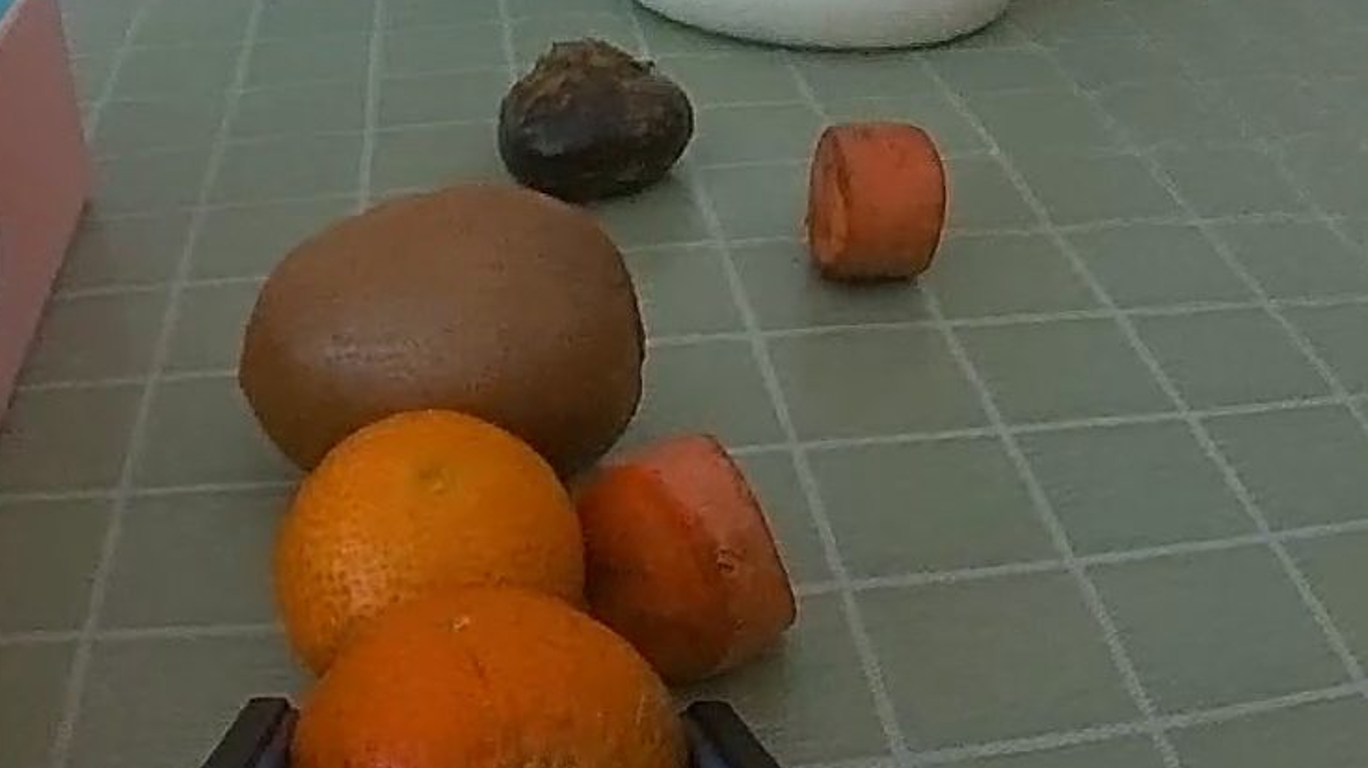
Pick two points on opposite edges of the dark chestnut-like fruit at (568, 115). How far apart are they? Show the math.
Real size ≈ 4.0 cm
Endpoints: (508, 90), (678, 161)
Size in pixels = sqrt((678 - 508)^2 + (161 - 90)^2) = 184 px
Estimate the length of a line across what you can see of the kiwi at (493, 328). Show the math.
Real size ≈ 5.9 cm
Endpoints: (247, 324), (645, 332)
Size in pixels = sqrt((645 - 247)^2 + (332 - 324)^2) = 398 px
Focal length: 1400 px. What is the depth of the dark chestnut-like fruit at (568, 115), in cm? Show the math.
Depth = focal length * real size / size in pixels = 1400 * 4.0 / 184 = 30.4 cm
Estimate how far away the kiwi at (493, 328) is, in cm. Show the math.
Depth = focal length * real size / size in pixels = 1400 * 5.9 / 398 = 20.8 cm
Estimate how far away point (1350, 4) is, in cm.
40.2
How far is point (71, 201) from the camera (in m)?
0.300
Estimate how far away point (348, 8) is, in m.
0.411
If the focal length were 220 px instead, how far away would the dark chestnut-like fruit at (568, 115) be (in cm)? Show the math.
Depth = focal length * real size / size in pixels = 220 * 4.0 / 184 = 4.8 cm
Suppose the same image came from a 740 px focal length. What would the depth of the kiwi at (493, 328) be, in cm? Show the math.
Depth = focal length * real size / size in pixels = 740 * 5.9 / 398 = 11.0 cm
